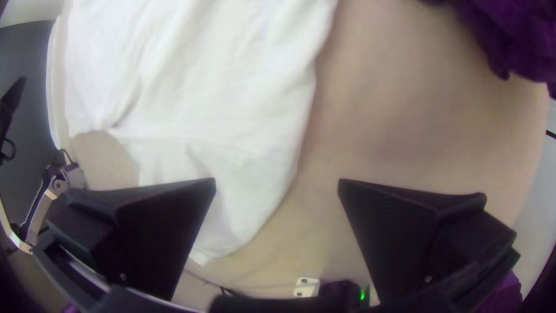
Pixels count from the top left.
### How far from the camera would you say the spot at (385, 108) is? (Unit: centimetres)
12.7 centimetres.

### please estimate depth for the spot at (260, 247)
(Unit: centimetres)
19.3 centimetres.

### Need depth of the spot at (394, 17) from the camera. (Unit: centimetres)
10.7 centimetres.

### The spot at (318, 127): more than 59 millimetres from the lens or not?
Yes.

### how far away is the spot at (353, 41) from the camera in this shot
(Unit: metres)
0.121 metres.

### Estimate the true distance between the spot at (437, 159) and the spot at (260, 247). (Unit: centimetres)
19.6 centimetres.

